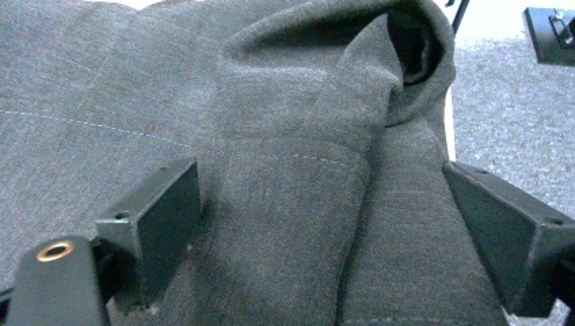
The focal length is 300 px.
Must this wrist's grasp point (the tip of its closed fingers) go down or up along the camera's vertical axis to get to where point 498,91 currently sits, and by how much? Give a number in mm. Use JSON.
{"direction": "up", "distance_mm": 237}

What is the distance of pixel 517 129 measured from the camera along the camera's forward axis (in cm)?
87.6

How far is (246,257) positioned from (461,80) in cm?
110.5

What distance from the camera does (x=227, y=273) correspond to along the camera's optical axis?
85 millimetres

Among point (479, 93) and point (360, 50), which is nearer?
point (360, 50)

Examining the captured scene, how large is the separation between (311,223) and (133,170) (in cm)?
6.9

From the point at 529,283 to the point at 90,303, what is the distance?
0.281 feet

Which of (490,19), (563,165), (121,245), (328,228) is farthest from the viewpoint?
(490,19)

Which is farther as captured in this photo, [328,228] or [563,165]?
[563,165]

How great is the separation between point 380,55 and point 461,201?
5.3 centimetres

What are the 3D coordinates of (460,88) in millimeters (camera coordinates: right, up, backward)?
(564, 239, -953)

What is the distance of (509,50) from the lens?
1041mm

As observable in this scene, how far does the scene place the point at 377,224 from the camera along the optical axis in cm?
8.9

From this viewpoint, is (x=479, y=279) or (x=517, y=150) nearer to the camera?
(x=479, y=279)

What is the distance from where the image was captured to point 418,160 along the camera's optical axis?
3.77 inches

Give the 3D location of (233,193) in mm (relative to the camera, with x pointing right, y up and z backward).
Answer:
(-17, -10, -93)

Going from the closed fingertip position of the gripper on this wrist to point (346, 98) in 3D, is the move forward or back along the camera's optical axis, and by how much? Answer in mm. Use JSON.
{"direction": "back", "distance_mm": 20}

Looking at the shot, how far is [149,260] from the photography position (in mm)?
66

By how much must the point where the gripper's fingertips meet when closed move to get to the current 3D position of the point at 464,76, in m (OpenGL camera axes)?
(0.585, 0.294, -0.867)

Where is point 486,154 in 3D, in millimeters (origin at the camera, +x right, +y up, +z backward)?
(569, 24, -837)

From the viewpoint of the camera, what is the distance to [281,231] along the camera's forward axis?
0.085 m

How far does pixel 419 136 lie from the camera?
0.100 m

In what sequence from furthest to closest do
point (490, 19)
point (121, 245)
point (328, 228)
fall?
point (490, 19)
point (328, 228)
point (121, 245)

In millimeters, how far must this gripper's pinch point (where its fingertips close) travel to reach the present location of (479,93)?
1058

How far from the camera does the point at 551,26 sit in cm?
107.5

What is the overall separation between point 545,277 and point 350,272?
0.044 meters
